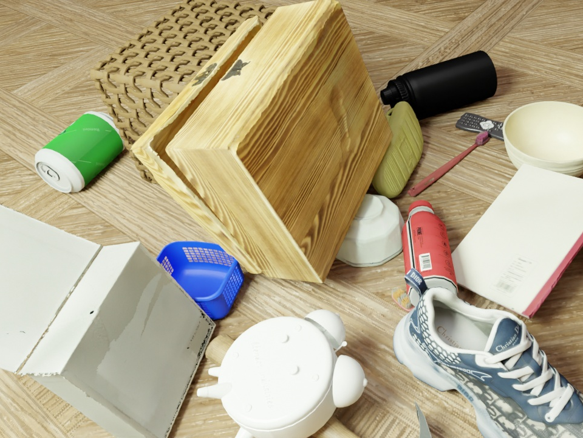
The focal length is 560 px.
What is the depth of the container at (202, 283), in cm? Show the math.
Endpoints: (165, 245), (228, 313)
Actual span ≈ 12.3 cm
Span in the image = √((228 − 165)² + (313 − 245)²) = 93 px
Distance = focal length × actual span ÷ span in the image = 560 × 12.3 ÷ 93 = 74.1 cm
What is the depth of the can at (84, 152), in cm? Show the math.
Endpoints: (42, 179), (112, 119)
Actual span ≈ 15.8 cm
Span in the image = √((112 − 42)² + (179 − 119)²) = 92 px
Distance = focal length × actual span ÷ span in the image = 560 × 15.8 ÷ 92 = 96.2 cm
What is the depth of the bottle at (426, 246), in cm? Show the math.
Endpoints: (416, 200), (433, 287)
Actual span ≈ 11.8 cm
Span in the image = √((433 − 416)² + (287 − 200)²) = 89 px
Distance = focal length × actual span ÷ span in the image = 560 × 11.8 ÷ 89 = 74.2 cm
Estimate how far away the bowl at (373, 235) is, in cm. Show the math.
Endpoints: (388, 198), (355, 266)
Actual span ≈ 10.8 cm
Span in the image = √((388 − 355)² + (266 − 198)²) = 76 px
Distance = focal length × actual span ÷ span in the image = 560 × 10.8 ÷ 76 = 79.6 cm
